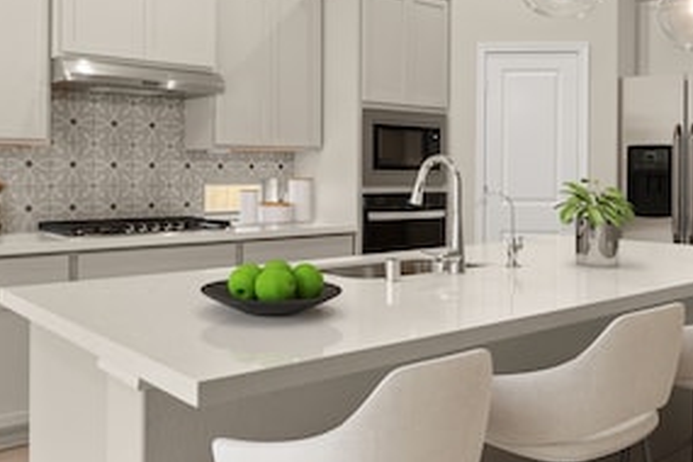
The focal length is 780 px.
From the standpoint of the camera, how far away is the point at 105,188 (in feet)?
13.8

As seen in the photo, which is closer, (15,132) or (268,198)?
(15,132)

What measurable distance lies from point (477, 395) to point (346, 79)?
11.4ft

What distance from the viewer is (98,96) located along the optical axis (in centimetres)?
412

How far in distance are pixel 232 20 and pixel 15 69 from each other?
1314 millimetres

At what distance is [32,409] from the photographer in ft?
6.79

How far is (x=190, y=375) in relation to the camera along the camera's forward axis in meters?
1.28

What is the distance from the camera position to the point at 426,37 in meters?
5.03

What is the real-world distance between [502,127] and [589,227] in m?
2.56

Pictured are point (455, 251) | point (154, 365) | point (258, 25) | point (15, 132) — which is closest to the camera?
point (154, 365)

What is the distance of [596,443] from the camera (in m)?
1.83

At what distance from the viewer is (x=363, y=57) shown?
15.3ft

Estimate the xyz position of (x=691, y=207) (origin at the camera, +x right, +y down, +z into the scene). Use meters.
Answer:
(2.01, -0.15, 4.68)

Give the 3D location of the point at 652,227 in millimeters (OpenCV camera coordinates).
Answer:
(1852, -37, 4851)

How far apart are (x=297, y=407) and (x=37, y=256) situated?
1.99 m

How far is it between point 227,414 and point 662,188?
12.6ft

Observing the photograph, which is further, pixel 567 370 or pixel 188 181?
pixel 188 181

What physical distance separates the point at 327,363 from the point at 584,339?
4.78 feet

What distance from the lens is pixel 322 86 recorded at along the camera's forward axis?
4.87m

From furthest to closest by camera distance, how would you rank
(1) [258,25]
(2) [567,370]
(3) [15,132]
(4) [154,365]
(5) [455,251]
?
(1) [258,25] → (3) [15,132] → (5) [455,251] → (2) [567,370] → (4) [154,365]

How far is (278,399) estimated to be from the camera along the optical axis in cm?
179

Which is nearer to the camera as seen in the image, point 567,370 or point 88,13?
point 567,370

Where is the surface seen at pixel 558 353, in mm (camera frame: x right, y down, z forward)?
(660, 379, 2526)
